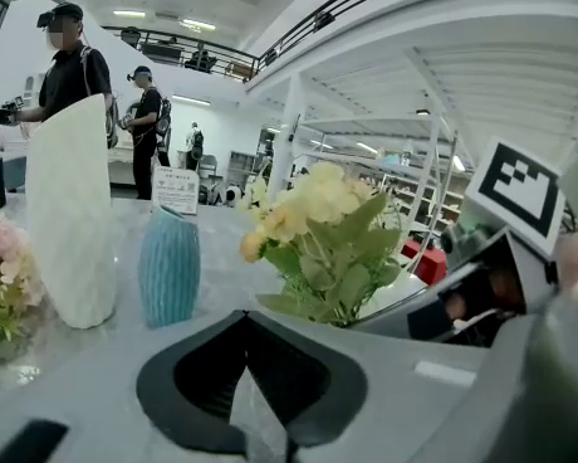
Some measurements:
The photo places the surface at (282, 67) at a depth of 2.73 metres.
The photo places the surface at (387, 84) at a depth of 2.54 metres.
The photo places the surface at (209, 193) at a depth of 2.57 metres.
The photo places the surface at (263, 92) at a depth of 3.58 metres.
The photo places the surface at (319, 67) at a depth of 2.23 metres.
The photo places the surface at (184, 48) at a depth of 3.01 metres.
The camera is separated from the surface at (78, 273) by 0.09 metres.
